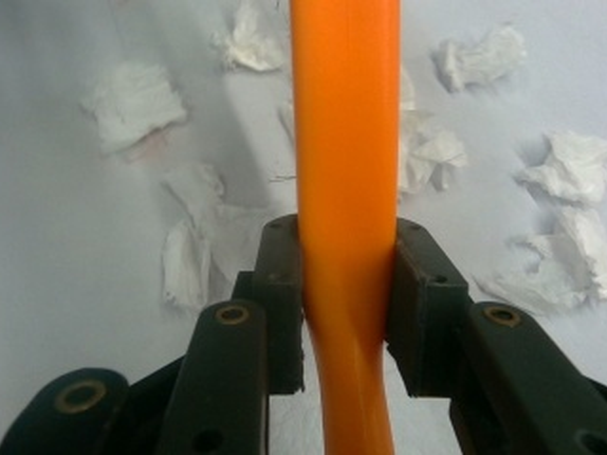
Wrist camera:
Going straight from the surface at (395, 95) to the surface at (18, 175) covers twenty-one centimetres.
Measured in 3D, the distance from the surface at (133, 95) to the surface at (543, 270) is twenty-four centimetres.
In the depth comparison of the surface at (133, 95) and the surface at (287, 226), the closer one is the surface at (287, 226).
